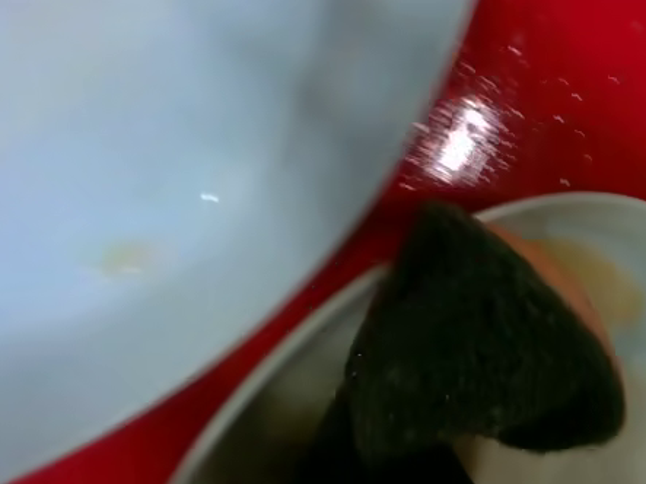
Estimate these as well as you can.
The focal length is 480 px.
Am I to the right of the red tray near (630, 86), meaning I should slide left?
no
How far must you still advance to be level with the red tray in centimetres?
about 5.5 cm
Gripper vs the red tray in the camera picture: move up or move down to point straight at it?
up
